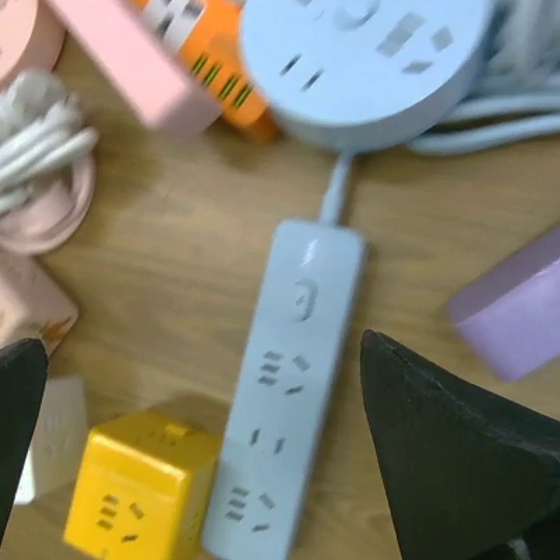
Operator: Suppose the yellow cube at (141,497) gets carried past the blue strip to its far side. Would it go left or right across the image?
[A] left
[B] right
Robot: B
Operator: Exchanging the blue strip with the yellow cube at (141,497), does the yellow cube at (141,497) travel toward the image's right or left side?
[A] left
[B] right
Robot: B
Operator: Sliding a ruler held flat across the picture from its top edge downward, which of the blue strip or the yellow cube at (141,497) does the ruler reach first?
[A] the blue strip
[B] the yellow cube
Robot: A
